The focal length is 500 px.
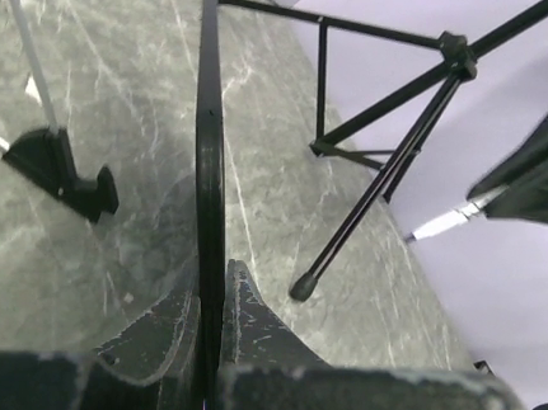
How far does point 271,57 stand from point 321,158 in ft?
0.620

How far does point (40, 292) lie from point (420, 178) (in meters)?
0.689

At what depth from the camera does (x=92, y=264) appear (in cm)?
30.7

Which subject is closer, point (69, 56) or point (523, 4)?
point (69, 56)

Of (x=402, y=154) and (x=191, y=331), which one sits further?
(x=402, y=154)

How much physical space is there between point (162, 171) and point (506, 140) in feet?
1.913

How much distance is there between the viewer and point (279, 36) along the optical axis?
2.717 feet

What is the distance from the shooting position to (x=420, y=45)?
57.9 cm

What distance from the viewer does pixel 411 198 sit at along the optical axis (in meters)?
0.851

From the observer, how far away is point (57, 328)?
0.268 metres

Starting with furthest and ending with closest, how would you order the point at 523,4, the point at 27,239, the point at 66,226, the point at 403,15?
the point at 403,15
the point at 523,4
the point at 66,226
the point at 27,239

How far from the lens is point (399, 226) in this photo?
84.2cm

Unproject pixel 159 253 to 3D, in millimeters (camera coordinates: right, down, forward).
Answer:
(-84, 35, 360)

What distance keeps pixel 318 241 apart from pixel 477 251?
363 mm

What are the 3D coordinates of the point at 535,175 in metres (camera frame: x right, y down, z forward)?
(0.156, -0.017, 0.306)

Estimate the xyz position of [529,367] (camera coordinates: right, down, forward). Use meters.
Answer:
(0.393, 0.251, 0.785)

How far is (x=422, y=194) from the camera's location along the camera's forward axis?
2.761 ft

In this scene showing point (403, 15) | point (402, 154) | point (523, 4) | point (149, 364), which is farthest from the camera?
point (403, 15)

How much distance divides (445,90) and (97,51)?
1.193 feet

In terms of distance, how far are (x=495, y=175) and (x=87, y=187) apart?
0.830ft

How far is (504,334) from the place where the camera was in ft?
2.620

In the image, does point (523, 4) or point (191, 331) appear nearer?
point (191, 331)

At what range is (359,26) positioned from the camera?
1.968 ft
